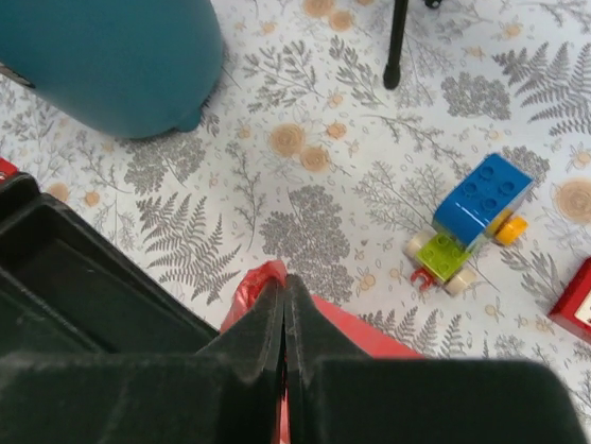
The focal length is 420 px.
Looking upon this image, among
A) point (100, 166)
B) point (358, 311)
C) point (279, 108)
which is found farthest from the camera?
point (100, 166)

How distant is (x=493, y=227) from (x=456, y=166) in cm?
11.0

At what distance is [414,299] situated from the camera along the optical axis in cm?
38.4

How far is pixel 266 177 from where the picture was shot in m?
0.46

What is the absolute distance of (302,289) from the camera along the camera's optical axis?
129 mm

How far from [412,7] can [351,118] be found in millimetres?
151

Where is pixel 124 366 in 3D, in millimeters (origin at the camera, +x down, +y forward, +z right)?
(12, 33, -14)

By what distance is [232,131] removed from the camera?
1.585 feet

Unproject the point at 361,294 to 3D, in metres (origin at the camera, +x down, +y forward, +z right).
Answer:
(0.069, 0.397, 0.063)

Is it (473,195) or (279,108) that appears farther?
(279,108)

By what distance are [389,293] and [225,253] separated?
0.17 meters

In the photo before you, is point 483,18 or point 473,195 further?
point 483,18

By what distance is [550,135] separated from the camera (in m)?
0.40

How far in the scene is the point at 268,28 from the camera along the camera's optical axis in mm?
514

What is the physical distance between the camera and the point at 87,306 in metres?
0.12

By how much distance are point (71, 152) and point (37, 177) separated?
56mm

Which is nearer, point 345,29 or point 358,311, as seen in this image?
point 358,311

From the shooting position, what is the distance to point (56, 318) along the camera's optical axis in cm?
11.0

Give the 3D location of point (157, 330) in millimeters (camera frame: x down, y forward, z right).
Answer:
(32, 120, -40)

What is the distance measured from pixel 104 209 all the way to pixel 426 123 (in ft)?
1.24

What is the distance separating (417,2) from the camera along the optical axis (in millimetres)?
476

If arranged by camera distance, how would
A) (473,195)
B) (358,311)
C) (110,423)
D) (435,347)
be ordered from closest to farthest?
(110,423), (473,195), (435,347), (358,311)

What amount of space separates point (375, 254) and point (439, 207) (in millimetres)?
128
